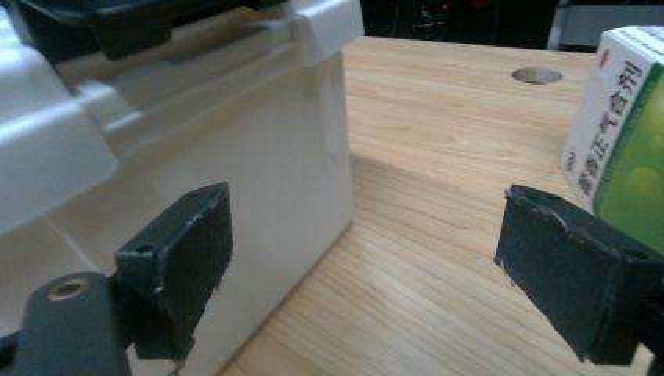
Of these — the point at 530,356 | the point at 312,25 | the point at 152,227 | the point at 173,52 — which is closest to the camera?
the point at 152,227

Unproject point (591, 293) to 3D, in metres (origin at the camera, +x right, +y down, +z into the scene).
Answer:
(0.050, 0.021, 0.065)

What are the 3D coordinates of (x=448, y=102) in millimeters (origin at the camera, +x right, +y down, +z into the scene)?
(118, -86, 344)

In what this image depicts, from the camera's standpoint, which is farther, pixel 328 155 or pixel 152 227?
pixel 328 155

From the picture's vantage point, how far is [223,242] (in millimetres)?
88

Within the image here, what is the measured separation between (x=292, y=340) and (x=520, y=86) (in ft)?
1.106

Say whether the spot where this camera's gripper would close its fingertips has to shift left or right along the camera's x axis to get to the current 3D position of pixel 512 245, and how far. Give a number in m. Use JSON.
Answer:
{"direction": "right", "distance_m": 0.038}

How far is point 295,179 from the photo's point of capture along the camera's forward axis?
6.00 inches

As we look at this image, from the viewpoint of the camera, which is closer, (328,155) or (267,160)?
(267,160)

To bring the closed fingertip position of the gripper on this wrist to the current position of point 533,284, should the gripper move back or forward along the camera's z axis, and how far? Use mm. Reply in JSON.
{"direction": "back", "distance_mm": 31}

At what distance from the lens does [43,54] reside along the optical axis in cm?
7.2

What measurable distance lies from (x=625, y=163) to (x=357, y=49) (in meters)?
0.418

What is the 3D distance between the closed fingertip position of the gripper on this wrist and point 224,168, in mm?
48

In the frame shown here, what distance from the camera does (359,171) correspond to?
0.268 meters

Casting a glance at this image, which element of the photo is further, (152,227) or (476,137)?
(476,137)

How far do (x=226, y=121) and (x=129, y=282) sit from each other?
2.48 inches

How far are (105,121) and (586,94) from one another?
246 millimetres

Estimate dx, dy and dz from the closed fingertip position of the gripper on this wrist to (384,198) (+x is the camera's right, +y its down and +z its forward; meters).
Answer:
(0.028, 0.001, 0.127)

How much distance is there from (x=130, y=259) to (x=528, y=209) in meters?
0.087

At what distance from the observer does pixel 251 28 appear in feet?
0.353

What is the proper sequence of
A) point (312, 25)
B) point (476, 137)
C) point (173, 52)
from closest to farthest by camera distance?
point (173, 52)
point (312, 25)
point (476, 137)

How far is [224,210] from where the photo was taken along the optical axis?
0.089 metres

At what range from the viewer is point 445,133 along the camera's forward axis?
0.296m

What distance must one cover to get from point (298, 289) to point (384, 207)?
0.269 feet

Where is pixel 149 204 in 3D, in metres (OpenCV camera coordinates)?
(-0.053, 0.005, 0.098)

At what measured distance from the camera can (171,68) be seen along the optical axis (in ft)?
0.286

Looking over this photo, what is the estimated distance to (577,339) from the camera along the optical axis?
69 millimetres
